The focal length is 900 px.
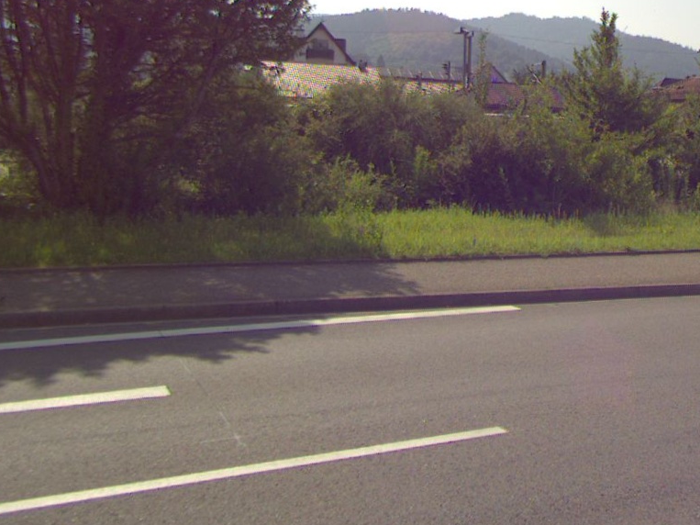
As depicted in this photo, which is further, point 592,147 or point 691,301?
point 592,147

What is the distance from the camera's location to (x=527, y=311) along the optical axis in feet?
28.5

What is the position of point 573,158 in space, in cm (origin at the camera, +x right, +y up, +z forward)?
(395, 175, 1559)

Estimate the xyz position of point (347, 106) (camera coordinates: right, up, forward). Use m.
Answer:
(-0.04, 3.02, 18.46)

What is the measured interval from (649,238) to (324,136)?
5908 millimetres

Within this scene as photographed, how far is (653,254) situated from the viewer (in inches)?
451

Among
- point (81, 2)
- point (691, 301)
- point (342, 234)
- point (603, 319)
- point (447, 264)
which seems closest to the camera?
point (603, 319)

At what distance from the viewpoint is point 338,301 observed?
924 centimetres

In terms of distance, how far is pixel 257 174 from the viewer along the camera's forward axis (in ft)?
45.2

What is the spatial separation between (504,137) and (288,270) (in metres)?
6.60

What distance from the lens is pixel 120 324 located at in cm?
833

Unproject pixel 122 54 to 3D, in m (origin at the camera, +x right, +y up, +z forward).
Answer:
(-3.08, 2.79, 13.20)

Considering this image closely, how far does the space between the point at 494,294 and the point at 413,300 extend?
89 cm

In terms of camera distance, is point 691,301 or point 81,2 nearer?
point 691,301

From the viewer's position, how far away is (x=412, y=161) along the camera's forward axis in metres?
16.3

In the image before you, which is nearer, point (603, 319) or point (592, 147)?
point (603, 319)

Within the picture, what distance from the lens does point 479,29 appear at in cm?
2190

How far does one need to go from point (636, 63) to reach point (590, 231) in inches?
319

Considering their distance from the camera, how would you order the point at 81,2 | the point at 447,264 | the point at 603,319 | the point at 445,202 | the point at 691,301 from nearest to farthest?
the point at 603,319 < the point at 691,301 < the point at 447,264 < the point at 81,2 < the point at 445,202

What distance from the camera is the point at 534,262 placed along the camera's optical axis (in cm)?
1096

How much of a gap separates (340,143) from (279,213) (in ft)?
24.1

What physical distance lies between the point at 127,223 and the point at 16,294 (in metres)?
3.37

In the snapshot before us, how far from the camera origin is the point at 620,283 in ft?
32.5
